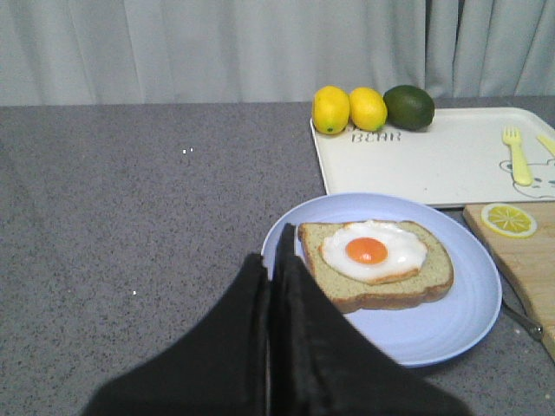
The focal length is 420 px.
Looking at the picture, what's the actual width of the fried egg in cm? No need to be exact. The real width of the fried egg is roughly 10cm.
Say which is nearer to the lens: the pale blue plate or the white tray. In the comparison between the pale blue plate and the white tray, the closer to the camera is the pale blue plate.
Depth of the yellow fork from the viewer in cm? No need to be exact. Relative to the camera, the yellow fork sits at a depth of 61cm.
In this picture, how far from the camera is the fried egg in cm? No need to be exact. The depth of the fried egg is 42cm.
